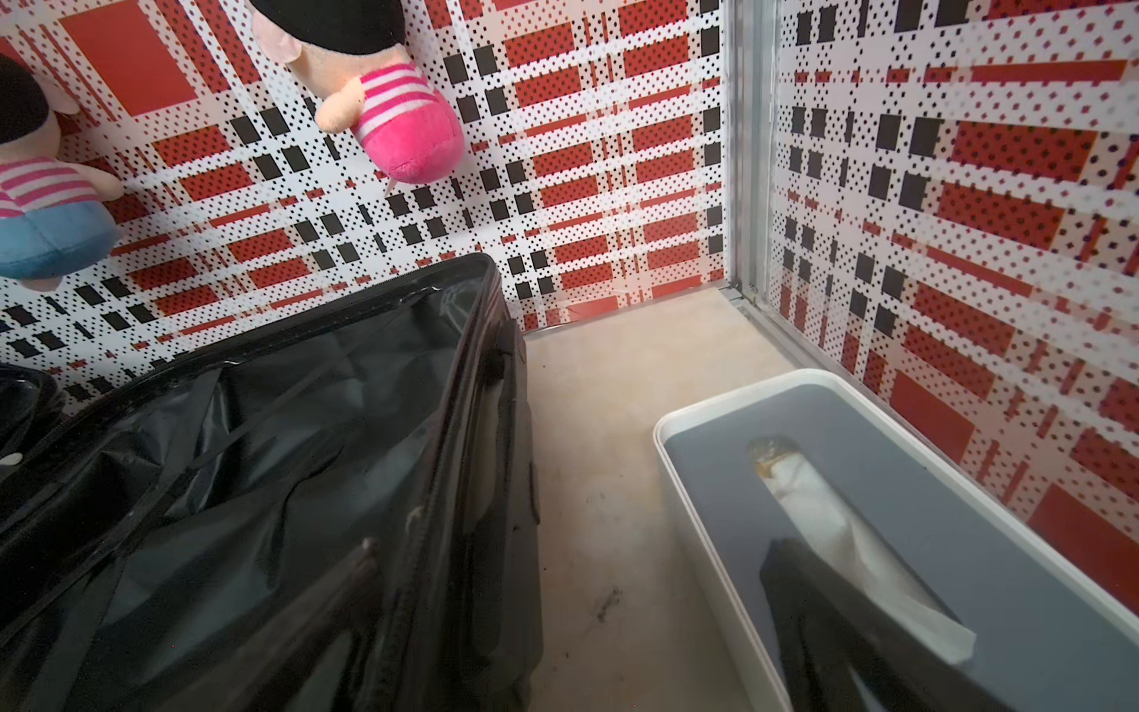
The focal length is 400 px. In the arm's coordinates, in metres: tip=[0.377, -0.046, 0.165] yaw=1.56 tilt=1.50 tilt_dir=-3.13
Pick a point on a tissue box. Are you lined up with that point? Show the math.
Tissue box: at (678, 468)
Spot straight below the gripper: below the image
Offset right in the image: about 0.046 m
Offset up in the image: about 0.123 m
Image right, in the arm's axes = (cos(yaw), sin(yaw)) = (cos(1.56), sin(1.56)) = (0.011, 1.000)
Image up, in the arm's axes = (-sin(yaw), cos(yaw)) = (-1.000, 0.011)
Move = offset right * image right + offset up * image up = 0.046 * (0.011, 1.000) + 0.123 * (-1.000, 0.011) = (-0.122, 0.047) m
Target = tip + move = (0.377, -0.046) + (-0.122, 0.047) = (0.255, 0.001) m
Distance to move = sqrt((-0.122)^2 + 0.047^2) = 0.131 m
Lined up (within 0.02 m)? 0.131 >= 0.02, so no
